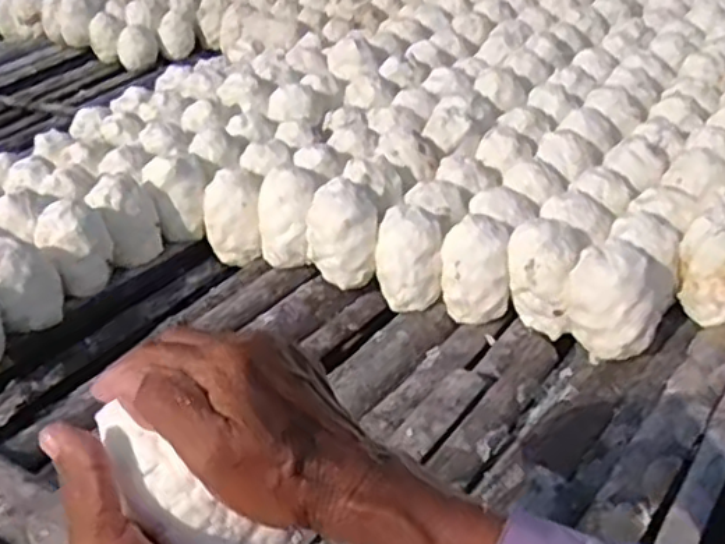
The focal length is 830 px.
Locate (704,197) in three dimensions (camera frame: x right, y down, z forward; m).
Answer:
(0.353, -0.077, 0.878)

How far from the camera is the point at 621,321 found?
797mm

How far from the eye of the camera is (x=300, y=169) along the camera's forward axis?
966mm

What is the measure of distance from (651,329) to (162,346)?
0.58 m

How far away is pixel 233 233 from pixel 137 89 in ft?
1.20

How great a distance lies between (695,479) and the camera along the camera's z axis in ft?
2.21

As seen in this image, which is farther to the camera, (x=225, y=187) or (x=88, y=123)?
(x=88, y=123)

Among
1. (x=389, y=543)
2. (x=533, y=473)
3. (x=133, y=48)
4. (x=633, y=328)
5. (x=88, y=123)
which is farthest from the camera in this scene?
(x=133, y=48)

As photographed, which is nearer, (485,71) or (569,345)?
(569,345)

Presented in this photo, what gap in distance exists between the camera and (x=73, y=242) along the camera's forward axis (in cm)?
87.5

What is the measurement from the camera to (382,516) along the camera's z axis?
0.35 meters

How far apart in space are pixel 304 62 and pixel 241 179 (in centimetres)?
35.1

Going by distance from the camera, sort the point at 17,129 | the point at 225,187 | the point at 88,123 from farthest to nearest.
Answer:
the point at 17,129, the point at 88,123, the point at 225,187

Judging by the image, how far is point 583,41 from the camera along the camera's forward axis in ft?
4.24

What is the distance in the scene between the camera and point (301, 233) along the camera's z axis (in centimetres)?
93.3

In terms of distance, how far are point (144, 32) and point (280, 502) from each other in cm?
132.0

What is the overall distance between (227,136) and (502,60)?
1.384 feet

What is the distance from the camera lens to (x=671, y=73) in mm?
1189

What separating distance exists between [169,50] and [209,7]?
112 millimetres

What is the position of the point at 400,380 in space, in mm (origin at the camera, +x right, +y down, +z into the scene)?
(39, 110, 849)

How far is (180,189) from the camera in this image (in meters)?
0.99

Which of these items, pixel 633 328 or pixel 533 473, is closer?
pixel 533 473

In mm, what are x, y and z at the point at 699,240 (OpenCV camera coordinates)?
(324, -30, 816)
